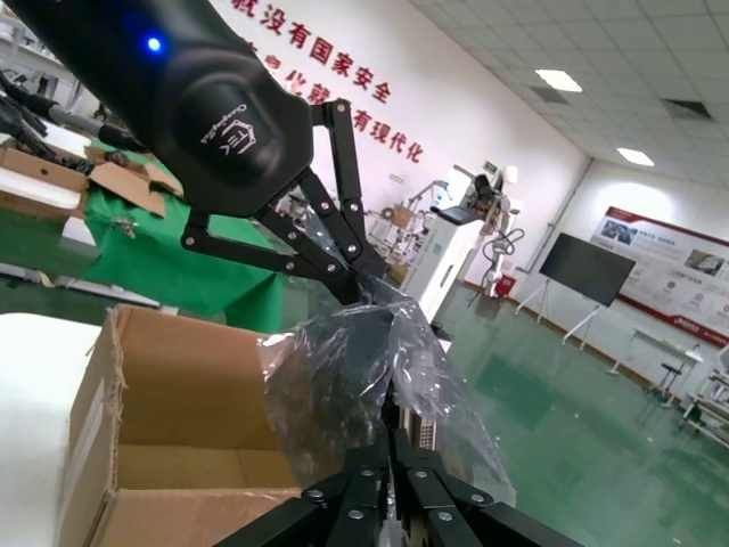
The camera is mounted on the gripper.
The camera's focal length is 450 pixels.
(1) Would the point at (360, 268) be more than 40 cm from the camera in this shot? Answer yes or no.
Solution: No.
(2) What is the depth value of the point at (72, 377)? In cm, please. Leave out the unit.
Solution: 55.7
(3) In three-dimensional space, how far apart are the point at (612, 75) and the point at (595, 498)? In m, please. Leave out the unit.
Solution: 5.130
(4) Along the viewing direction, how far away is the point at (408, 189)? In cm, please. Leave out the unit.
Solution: 699.8
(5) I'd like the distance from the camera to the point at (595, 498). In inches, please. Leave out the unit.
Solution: 102.9
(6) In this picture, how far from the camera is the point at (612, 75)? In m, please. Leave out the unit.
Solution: 5.547
